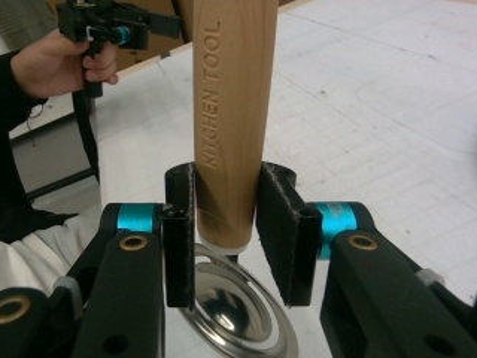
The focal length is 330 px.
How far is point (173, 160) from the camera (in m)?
0.334
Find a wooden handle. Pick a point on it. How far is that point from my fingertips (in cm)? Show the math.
Where the fingertips would meet: at (219, 197), depth ≈ 11.2 cm
Wooden handle: at (234, 23), depth ≈ 7.8 cm
Ahead = object depth − fingertip depth = 7.8 − 11.2 = -3.4 cm
Right of the fingertips ≈ 0.1 cm
Down from the fingertips ≈ -4.4 cm
Straight-line distance = √(ahead² + right² + down²) = √((-3.4)² + 0.1² + (-4.4)²) = 5.6 cm
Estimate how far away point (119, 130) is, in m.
0.422
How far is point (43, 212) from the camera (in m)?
0.514
